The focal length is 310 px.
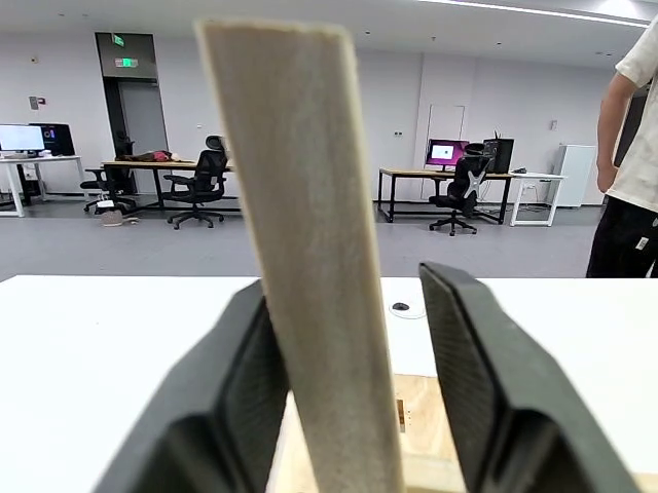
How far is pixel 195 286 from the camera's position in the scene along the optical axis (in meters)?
0.558

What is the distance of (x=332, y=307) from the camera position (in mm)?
68

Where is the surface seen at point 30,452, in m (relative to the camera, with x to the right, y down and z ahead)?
(-0.259, 0.158, 0.252)

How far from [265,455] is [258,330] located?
0.085ft

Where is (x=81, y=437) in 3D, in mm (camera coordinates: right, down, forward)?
(-229, 154, 271)

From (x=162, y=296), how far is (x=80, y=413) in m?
0.242

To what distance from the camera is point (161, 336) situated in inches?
16.44

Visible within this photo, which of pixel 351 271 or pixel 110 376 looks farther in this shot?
pixel 110 376

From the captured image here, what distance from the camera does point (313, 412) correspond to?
0.079m

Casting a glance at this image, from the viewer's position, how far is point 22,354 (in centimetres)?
36.7

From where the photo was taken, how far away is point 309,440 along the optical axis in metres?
0.084

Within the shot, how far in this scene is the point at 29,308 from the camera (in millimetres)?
461

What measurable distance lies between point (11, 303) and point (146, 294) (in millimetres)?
185

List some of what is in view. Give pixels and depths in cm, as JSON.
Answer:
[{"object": "leg", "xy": [307, 225], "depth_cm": 6.2}]

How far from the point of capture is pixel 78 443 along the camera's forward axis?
0.265m

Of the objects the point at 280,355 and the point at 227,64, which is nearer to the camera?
the point at 227,64

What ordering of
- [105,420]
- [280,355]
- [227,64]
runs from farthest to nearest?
[105,420] → [280,355] → [227,64]

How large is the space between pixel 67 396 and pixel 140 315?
160 mm
